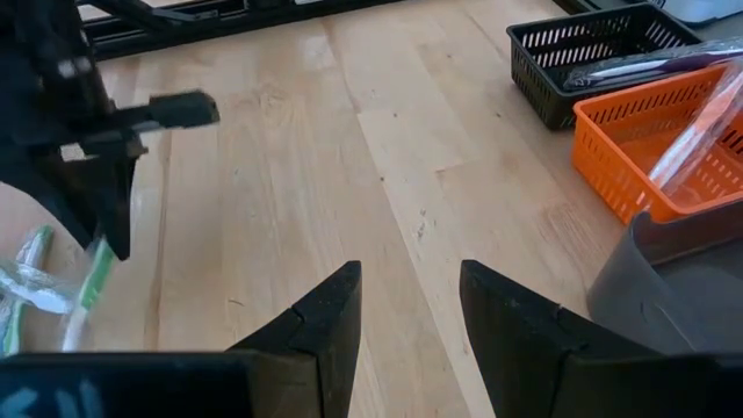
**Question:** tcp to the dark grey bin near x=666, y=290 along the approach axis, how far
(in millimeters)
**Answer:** 56 millimeters.

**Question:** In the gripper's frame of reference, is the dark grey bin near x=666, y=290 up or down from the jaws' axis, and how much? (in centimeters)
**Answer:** 4.2 centimeters down.

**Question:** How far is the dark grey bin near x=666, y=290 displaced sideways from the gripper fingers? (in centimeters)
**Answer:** 12.8 centimeters right.

